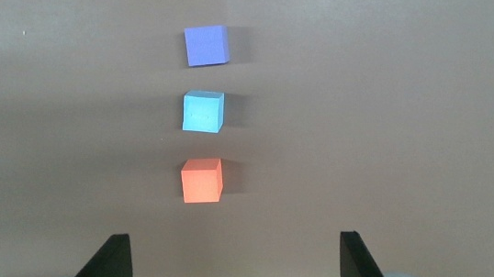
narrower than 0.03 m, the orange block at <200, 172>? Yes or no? no
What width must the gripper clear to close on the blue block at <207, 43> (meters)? Probably around 0.07 m.
